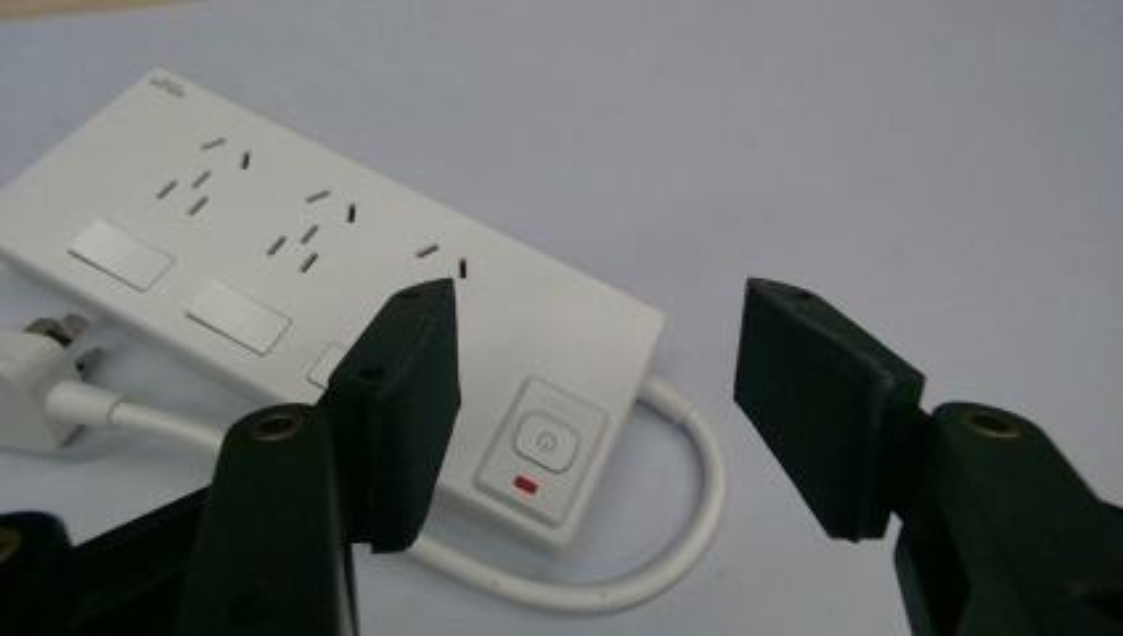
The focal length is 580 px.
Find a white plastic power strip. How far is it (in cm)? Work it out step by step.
Position in the image: (319, 295)
Edge pixels: (49, 152), (615, 435)
Size in pixels = √((615 - 49)² + (435 - 152)²) = 633 px
Physical size ≈ 21.0 cm
Depth = focal length · physical size / size in pixels = 580 · 21.0 / 633 = 19.2 cm
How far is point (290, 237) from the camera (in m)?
0.189
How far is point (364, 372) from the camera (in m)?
0.077
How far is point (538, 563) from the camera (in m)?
0.177
